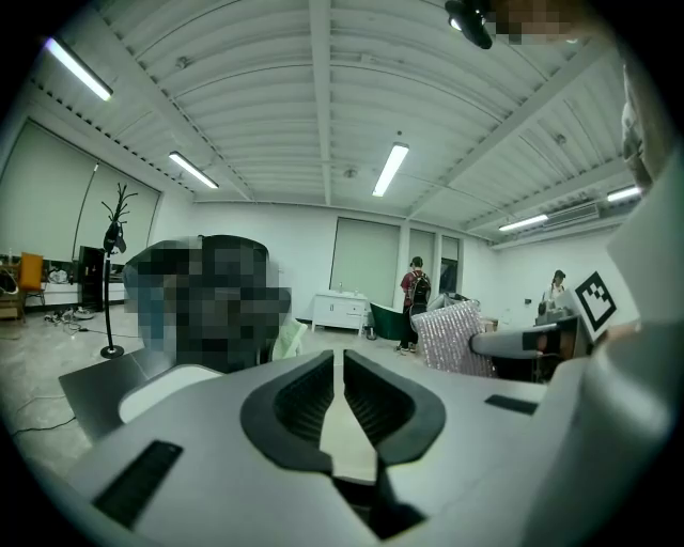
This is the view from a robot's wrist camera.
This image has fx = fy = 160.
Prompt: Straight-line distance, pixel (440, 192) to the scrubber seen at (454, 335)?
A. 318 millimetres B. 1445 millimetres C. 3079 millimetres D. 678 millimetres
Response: C. 3079 millimetres

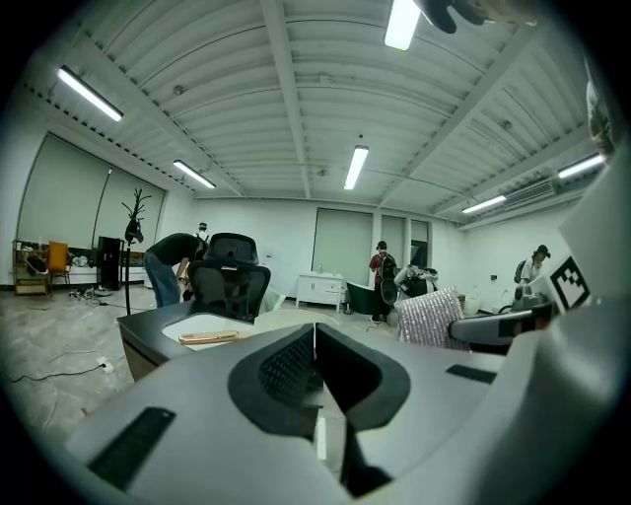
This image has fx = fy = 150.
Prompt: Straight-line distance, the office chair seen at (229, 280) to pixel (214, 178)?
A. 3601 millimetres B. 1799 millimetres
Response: A. 3601 millimetres

